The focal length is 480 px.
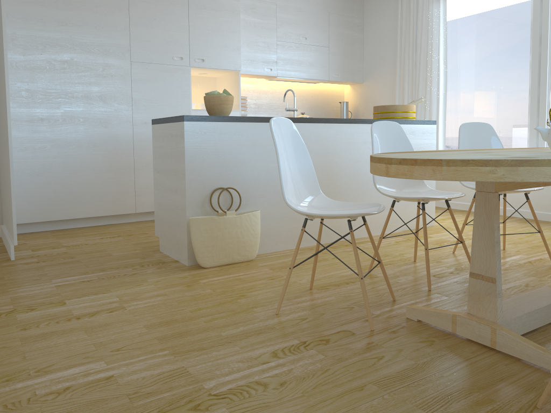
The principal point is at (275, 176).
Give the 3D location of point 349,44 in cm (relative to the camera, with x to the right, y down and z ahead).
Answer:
(97, -174, 626)

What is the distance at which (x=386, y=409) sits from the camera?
4.56ft

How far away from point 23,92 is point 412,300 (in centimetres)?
355

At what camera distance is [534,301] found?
2.01 m

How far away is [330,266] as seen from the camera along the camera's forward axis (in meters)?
2.97

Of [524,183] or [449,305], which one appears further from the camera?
[449,305]

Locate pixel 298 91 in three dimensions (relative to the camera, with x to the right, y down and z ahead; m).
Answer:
(0.30, -1.14, 6.33)

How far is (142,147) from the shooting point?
15.2 feet

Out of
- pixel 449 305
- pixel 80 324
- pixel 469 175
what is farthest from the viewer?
pixel 449 305

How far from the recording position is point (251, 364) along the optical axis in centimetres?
168

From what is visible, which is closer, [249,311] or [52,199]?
[249,311]

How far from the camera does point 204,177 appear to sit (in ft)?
9.98

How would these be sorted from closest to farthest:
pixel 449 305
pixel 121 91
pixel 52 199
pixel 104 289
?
pixel 449 305 < pixel 104 289 < pixel 52 199 < pixel 121 91

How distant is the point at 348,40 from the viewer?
6.25 metres

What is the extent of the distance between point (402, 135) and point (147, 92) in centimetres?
267

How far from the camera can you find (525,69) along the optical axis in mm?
4691

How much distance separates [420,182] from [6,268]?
2667 millimetres

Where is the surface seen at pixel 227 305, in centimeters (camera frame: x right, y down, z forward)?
(-23, 62, 228)

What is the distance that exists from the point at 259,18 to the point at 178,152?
300 centimetres

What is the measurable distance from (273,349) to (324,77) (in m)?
4.72

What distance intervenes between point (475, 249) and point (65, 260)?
2.58m

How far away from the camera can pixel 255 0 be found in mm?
5454

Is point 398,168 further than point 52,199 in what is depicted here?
No
